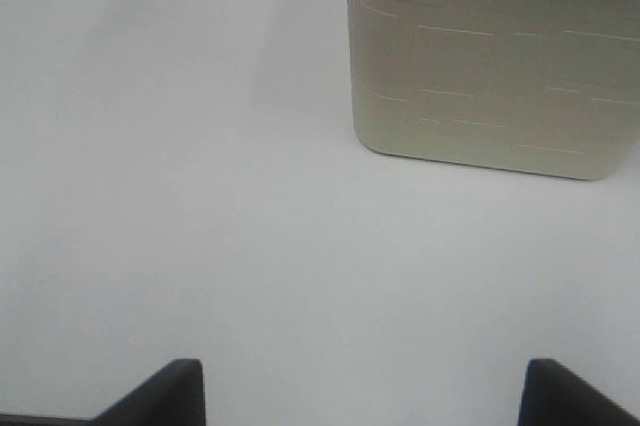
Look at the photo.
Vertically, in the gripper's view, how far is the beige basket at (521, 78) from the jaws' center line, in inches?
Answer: up by 1.9
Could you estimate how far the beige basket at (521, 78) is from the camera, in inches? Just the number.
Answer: 13.4
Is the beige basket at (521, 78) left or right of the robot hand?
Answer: right
